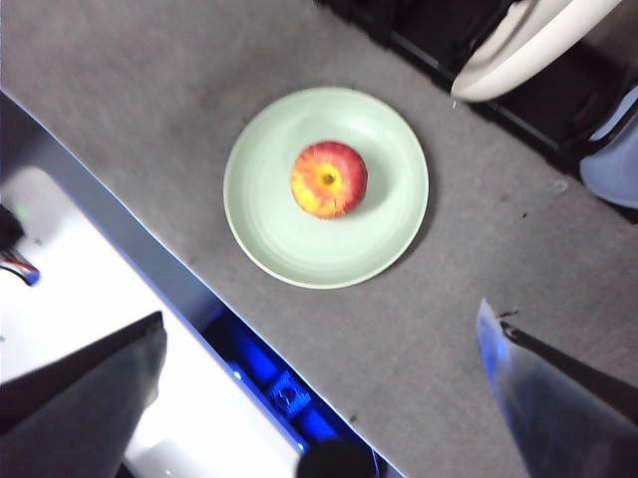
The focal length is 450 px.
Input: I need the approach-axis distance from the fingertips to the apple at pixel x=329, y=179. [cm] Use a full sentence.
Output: The forward offset of the apple at pixel x=329, y=179 from the gripper's fingertips along the gripper's axis is 26.9 cm.
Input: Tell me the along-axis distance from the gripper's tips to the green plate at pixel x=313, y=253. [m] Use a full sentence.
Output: Ignoring sideways offset, the green plate at pixel x=313, y=253 is ahead of the fingertips along the gripper's pointing direction by 0.287 m.
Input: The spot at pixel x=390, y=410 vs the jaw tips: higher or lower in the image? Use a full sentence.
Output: The spot at pixel x=390, y=410 is lower in the image.
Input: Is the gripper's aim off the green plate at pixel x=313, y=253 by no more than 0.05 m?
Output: No
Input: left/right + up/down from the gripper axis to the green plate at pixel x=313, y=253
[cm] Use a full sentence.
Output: The alignment correction needed for the green plate at pixel x=313, y=253 in the gripper frame is 1.2 cm to the left and 10.0 cm down.
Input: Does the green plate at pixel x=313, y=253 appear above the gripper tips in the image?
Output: Yes.
